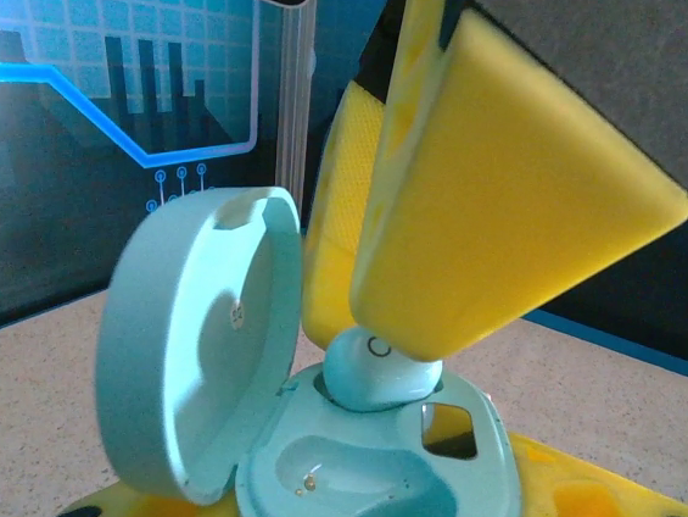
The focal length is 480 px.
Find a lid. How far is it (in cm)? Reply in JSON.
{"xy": [199, 326], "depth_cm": 6.8}
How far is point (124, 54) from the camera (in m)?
0.561
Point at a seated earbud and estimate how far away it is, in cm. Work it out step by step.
Pixel: (369, 377)
Opposite edges: (325, 356), (422, 397)
Size in the image = √((422 − 325)² + (397 − 356)²) = 105 px
Real size ≈ 1.8 cm
Depth = focal length × real size ÷ size in the image = 480 × 1.8 ÷ 105 = 8.2 cm
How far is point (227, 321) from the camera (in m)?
0.078
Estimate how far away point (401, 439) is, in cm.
6.9
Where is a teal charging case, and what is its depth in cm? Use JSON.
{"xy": [347, 495], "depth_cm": 6.4}
